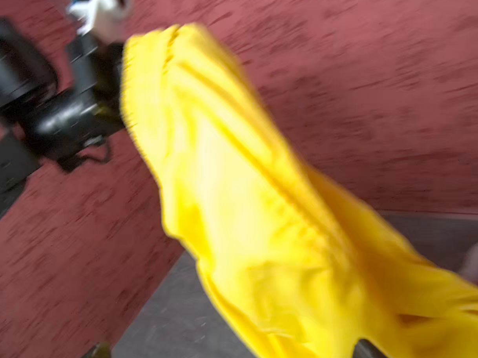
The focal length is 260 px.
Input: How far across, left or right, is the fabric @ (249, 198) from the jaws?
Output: right by 1.7 cm
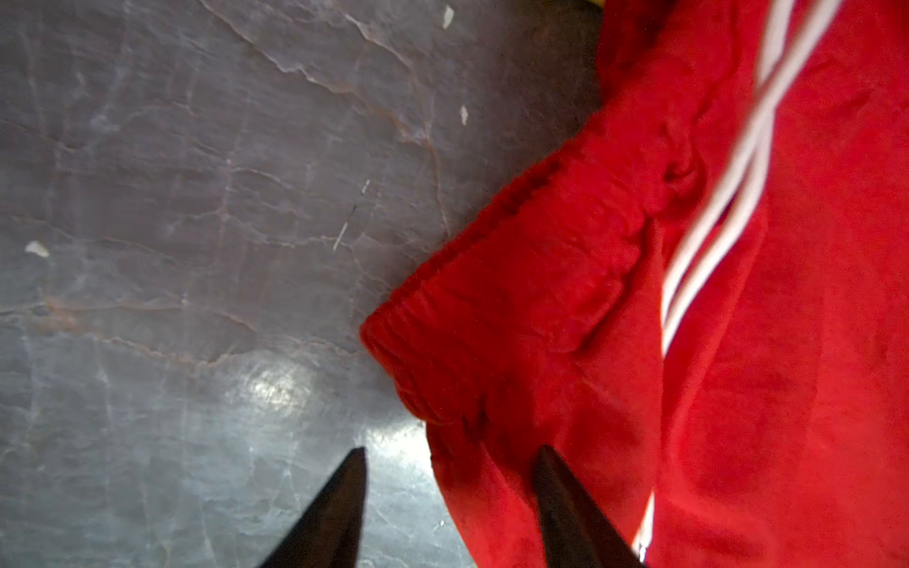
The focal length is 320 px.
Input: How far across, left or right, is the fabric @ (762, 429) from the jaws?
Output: right by 10.5 cm
